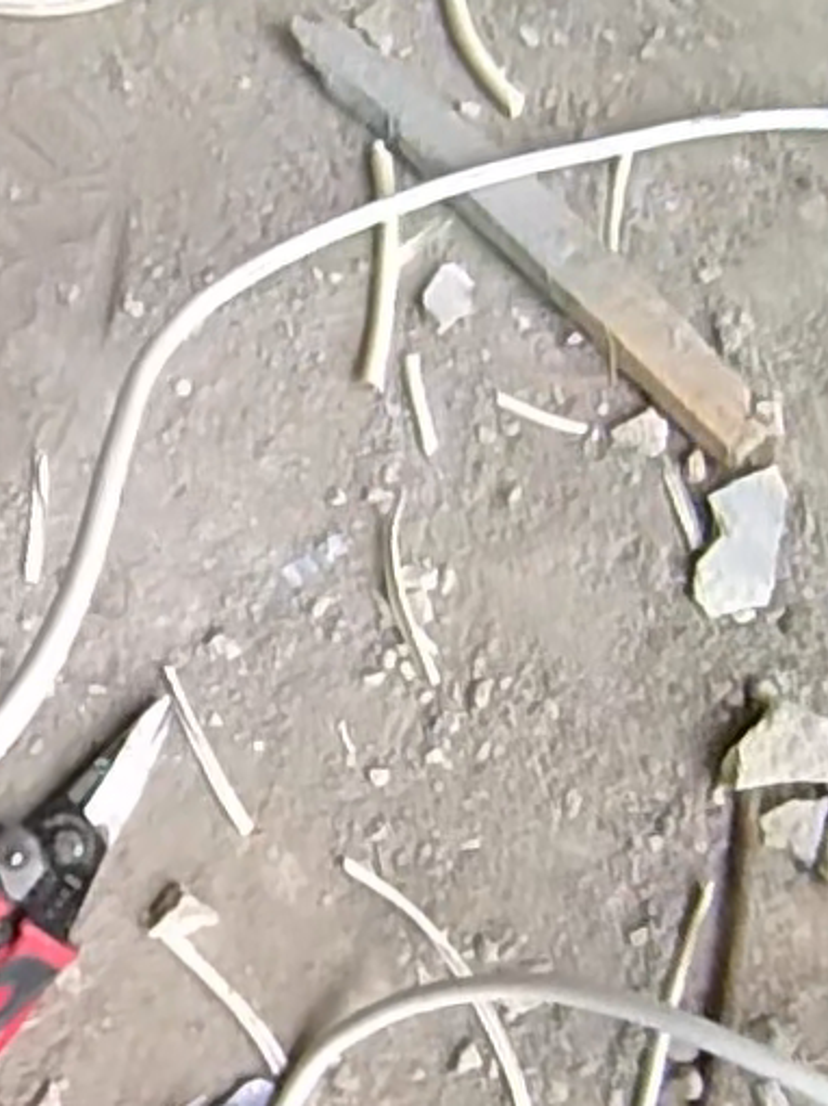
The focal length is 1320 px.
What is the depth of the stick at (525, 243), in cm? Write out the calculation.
Edges: (302, 17), (759, 448)
Physical span ≈ 26.6 cm
Apparent span = √((759 - 302)² + (448 - 17)²) = 628 px
Depth = focal length · physical span / apparent span = 1320 · 26.6 / 628 = 55.9 cm
